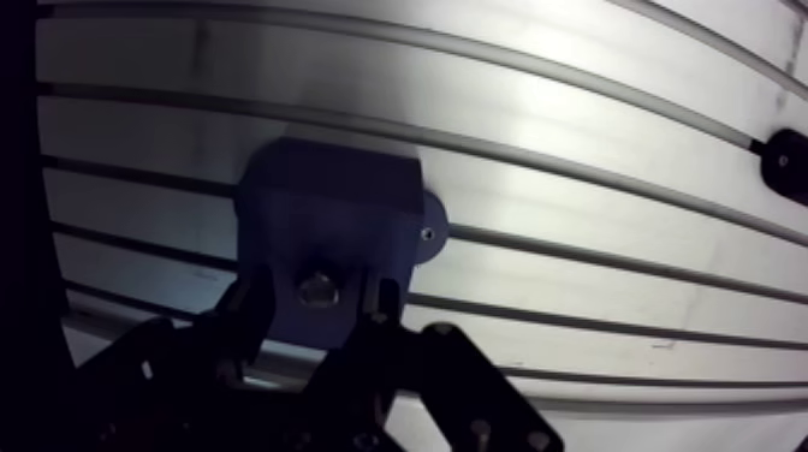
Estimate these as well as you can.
How wide must the gripper open to fit around the metal bolt at [318, 292]? Answer in a sentence.
Measured across, the metal bolt at [318, 292] comes to 0.6 in.
what depth is the metal bolt at [318, 292] at
Answer in a sentence.
The estimated depth of the metal bolt at [318, 292] from the camera is 7.1 in.
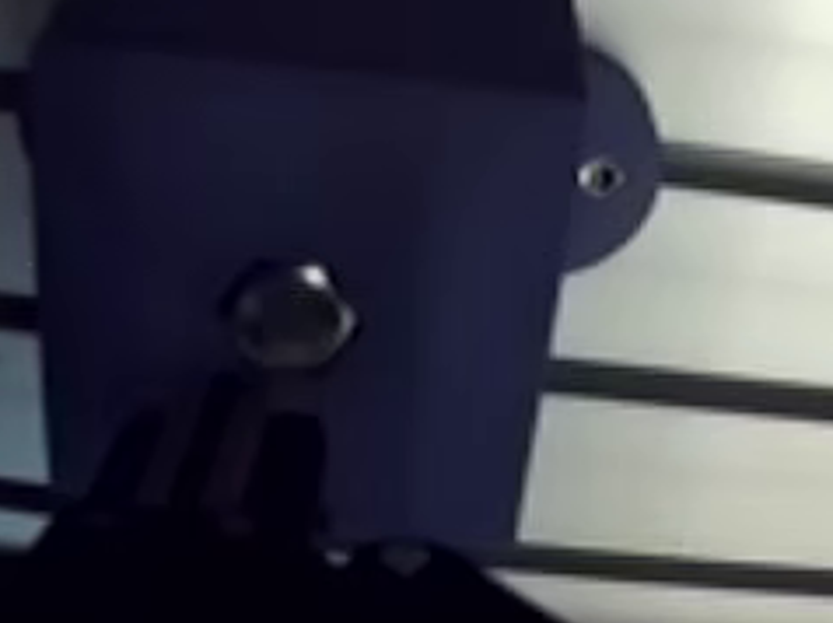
How wide must the gripper open to fit around the small shiny metal bolt at [285, 306]? Answer in a sentence.
Measured across, the small shiny metal bolt at [285, 306] comes to 0.7 in.
what depth is the small shiny metal bolt at [285, 306] at
Answer in a sentence.
The estimated depth of the small shiny metal bolt at [285, 306] from the camera is 7.3 in.
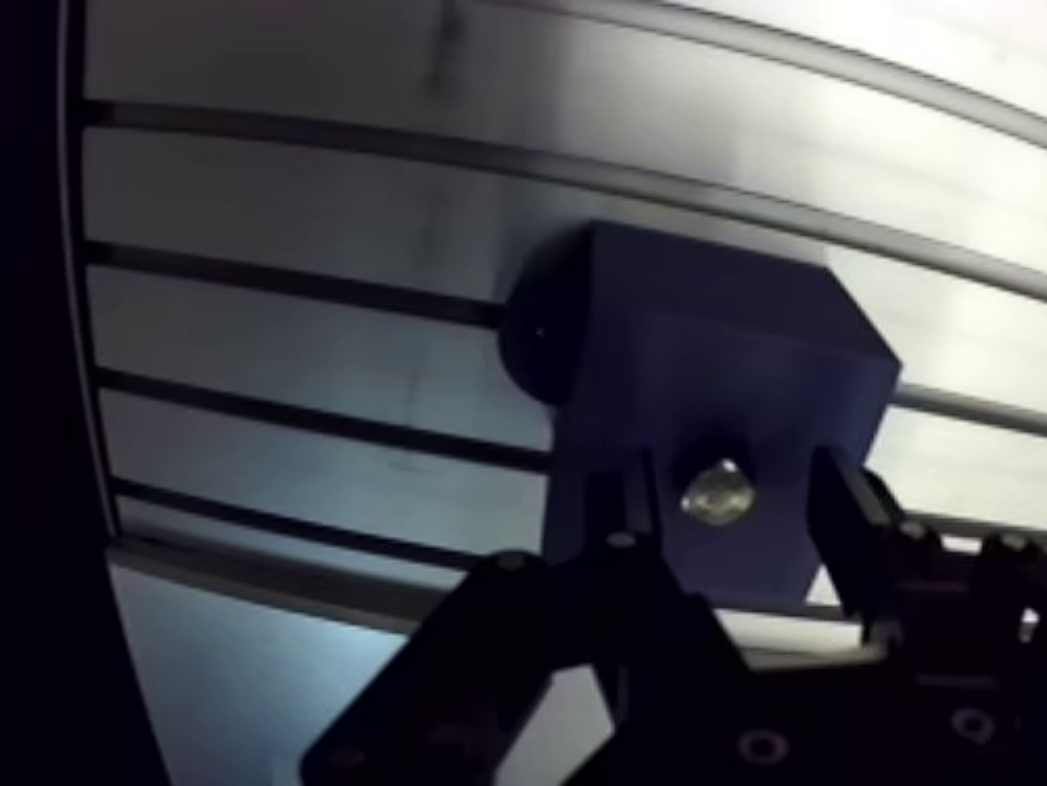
what depth is the small shiny metal bolt at [717, 500] at
Answer in a sentence.
The estimated depth of the small shiny metal bolt at [717, 500] from the camera is 7.2 in.
